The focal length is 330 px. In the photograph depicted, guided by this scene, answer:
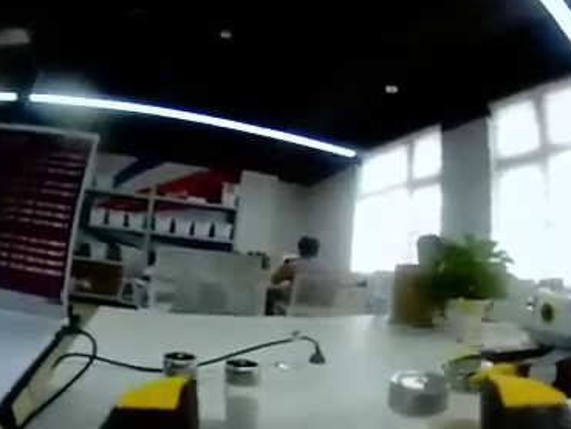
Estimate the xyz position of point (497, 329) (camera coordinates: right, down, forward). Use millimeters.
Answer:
(839, 457, 1032)

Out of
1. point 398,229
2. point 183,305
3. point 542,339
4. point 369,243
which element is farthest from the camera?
point 369,243

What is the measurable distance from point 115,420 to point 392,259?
4.080 metres

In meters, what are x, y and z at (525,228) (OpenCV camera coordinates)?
(2.031, 0.087, 2.208)

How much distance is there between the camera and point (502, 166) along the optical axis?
2533 millimetres

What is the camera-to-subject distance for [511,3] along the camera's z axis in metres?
1.542

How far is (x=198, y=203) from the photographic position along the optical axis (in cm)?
519.0

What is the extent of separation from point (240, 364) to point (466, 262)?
38.16 inches

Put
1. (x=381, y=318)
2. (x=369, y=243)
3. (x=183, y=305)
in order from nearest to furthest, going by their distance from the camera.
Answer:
1. (x=381, y=318)
2. (x=183, y=305)
3. (x=369, y=243)

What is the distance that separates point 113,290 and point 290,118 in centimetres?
369.2

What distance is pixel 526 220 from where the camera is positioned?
7.246 feet

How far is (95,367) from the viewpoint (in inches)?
18.34

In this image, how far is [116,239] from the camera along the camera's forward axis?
473.2 cm

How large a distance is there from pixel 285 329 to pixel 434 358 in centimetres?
50.9

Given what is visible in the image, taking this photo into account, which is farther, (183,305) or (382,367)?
(183,305)

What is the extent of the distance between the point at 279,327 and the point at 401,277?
549 mm

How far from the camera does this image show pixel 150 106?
133.26 inches

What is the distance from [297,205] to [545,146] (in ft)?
14.401

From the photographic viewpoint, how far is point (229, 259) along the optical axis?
1.682m

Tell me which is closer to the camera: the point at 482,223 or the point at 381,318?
the point at 381,318

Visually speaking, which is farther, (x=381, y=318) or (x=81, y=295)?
(x=81, y=295)

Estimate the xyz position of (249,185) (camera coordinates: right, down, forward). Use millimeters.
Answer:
(-636, -521, 5708)

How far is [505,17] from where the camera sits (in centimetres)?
170.9
